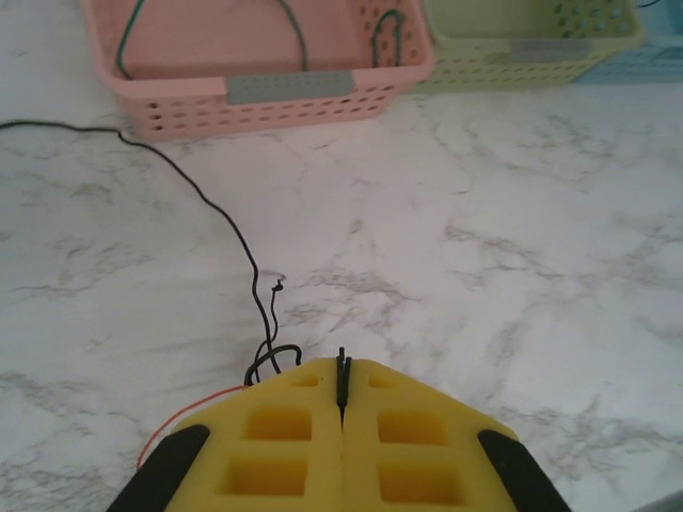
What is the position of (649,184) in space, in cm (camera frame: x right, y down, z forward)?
(33.1, -7.6, 43.9)

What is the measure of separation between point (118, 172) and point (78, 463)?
0.617ft

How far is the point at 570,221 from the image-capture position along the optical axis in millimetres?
397

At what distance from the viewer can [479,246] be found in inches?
14.23

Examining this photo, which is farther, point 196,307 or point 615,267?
point 615,267

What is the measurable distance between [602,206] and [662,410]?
199mm

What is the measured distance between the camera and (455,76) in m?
0.350

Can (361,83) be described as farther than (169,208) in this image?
No

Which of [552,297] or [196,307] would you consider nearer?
[196,307]

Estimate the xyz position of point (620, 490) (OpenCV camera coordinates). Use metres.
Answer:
(0.241, 0.201, 0.353)

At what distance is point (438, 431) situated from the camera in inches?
2.74

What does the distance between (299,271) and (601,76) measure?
377 millimetres

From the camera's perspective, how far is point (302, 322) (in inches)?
11.99

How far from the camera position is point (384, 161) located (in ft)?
1.154

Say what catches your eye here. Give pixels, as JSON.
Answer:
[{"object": "thin black cable", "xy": [343, 382]}]

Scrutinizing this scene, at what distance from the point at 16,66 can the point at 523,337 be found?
17.15 inches

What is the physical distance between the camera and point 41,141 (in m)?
0.278

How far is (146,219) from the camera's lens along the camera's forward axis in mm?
288
